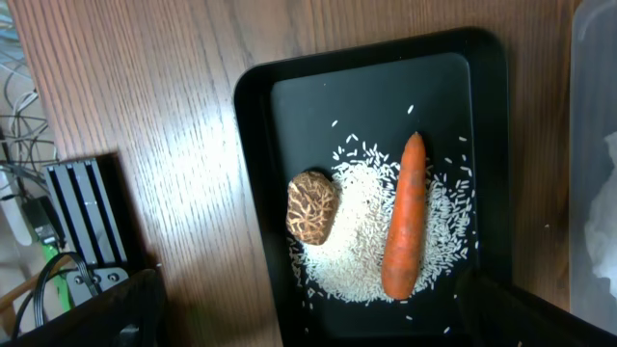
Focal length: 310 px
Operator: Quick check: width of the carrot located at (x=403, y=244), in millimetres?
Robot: 24
